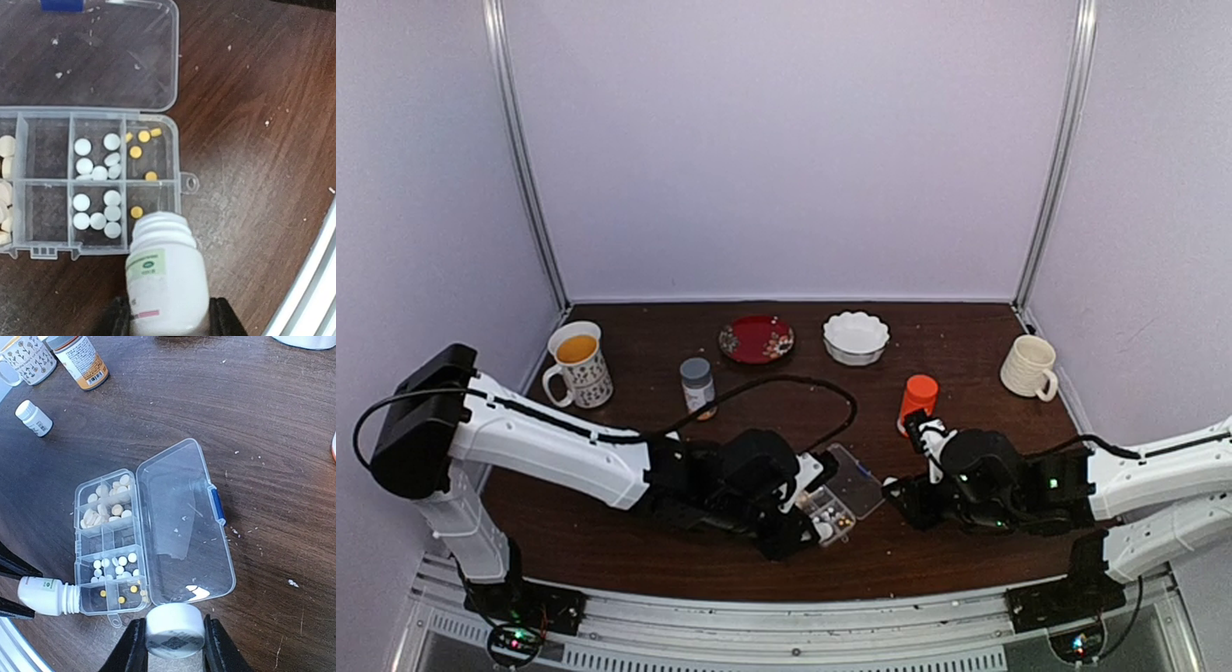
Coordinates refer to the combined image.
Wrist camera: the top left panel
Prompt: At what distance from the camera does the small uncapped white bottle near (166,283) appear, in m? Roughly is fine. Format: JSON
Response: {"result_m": 0.09}

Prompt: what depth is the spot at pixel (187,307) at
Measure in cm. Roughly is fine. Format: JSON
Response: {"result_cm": 8}

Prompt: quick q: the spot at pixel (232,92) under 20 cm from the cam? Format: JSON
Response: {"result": true}

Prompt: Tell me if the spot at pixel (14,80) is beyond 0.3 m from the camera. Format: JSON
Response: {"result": false}

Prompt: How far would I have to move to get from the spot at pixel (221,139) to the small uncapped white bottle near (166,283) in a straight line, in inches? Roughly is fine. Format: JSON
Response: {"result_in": 4}

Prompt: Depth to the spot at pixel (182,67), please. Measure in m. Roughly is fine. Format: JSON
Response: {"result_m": 0.17}

